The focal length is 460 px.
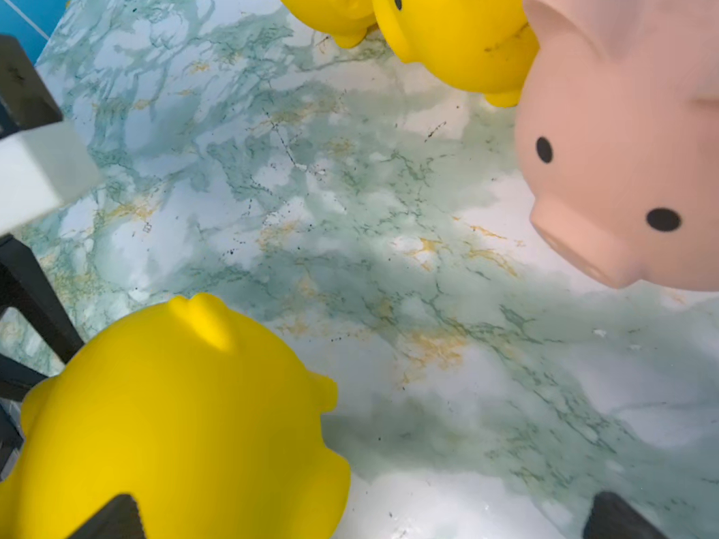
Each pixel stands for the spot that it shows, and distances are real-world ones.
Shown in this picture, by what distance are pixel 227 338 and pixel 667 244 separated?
0.441 ft

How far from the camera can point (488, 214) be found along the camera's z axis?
222 millimetres

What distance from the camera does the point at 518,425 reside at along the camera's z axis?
0.190m

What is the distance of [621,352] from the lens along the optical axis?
18.2 centimetres

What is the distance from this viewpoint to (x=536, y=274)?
20.5 centimetres

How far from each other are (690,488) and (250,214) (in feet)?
0.813

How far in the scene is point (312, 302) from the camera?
251 millimetres

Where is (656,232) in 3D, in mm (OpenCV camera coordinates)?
(80, -10, 125)

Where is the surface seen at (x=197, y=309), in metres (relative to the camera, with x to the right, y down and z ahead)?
(-0.057, 0.013, 0.159)

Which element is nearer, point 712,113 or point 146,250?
point 712,113

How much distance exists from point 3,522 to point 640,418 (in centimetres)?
21.6

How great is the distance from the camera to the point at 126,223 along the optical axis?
1.140 feet

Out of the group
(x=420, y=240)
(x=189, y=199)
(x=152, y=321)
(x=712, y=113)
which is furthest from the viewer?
(x=189, y=199)

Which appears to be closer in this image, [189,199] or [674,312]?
[674,312]

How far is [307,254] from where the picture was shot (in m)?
0.263

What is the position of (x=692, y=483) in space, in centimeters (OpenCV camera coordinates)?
(11.5, 6.9, 16.2)

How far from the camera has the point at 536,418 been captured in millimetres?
188

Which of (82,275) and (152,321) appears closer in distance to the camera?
(152,321)

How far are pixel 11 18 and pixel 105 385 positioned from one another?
0.636 m

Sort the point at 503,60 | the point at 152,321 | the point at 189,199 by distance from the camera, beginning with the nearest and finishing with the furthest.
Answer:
the point at 152,321 < the point at 503,60 < the point at 189,199

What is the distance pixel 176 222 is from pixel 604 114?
0.278 m

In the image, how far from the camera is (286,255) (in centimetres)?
27.0

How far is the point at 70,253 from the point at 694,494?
41.7 cm
